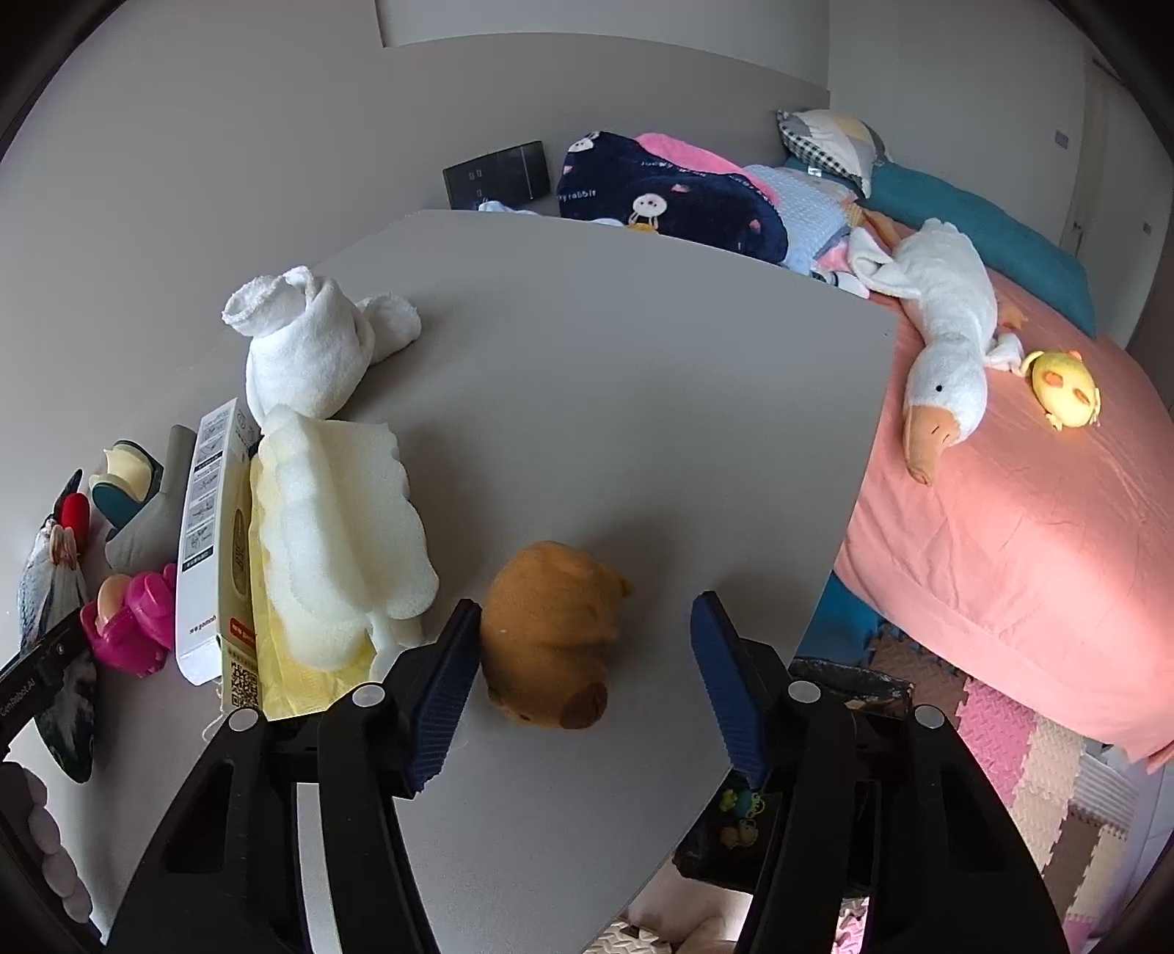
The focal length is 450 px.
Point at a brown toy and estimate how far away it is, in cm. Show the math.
Position in the image: (551, 632)
Opposite edges: (481, 620), (611, 647)
Apparent size = sqrt((611 - 481)**2 + (647 - 620)**2) = 133 px
True size ~ 3.1 cm
Distance = focal length * true size / apparent size = 450 * 3.1 / 133 = 10.5 cm
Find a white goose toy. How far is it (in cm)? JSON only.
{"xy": [943, 346], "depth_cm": 50.6}
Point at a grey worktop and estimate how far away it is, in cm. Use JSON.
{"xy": [624, 382], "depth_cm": 19.0}
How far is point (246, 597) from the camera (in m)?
0.120
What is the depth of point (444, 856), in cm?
8.6
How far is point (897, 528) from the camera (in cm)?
61.0
